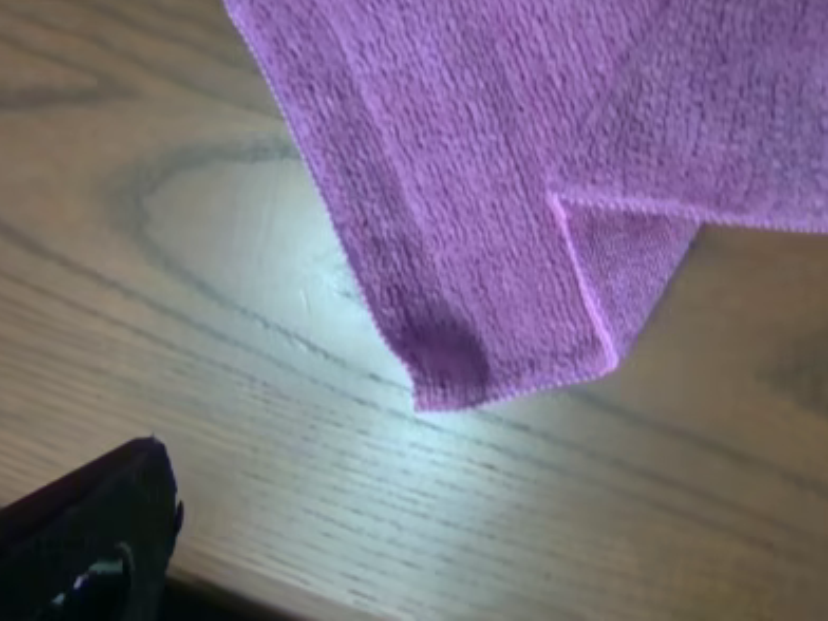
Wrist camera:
The pinched purple cloth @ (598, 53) lies ahead of the gripper tips, along the gripper axis, by 13.0 cm.
Lining up the fingers on the pinched purple cloth means moving them 2.9 cm right and 3.7 cm up.
